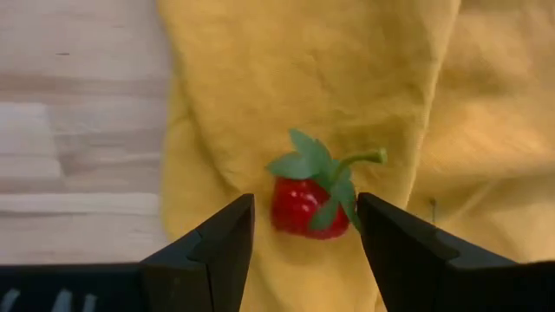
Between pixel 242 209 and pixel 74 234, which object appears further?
pixel 74 234

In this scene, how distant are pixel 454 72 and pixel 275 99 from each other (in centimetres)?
7.7

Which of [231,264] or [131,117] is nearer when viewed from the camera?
[231,264]

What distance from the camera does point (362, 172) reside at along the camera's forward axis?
0.11 meters

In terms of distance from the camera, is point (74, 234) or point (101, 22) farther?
point (74, 234)

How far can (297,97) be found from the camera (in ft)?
0.35

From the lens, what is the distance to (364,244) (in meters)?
0.10

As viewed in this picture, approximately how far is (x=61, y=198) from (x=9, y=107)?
0.154 feet

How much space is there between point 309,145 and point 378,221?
3.9 centimetres

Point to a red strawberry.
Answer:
(300, 206)

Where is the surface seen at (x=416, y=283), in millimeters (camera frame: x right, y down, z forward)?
(32, 31, 68)

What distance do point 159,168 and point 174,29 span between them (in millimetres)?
65

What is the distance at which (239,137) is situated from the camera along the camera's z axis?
108 mm

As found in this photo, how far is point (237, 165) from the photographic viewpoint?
0.360 ft

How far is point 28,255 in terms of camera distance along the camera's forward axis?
0.15m

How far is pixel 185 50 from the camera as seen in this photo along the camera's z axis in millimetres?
99

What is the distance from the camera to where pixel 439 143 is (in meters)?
0.11

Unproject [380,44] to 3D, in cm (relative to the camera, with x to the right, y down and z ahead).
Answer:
(3.4, -3.9, 9.8)
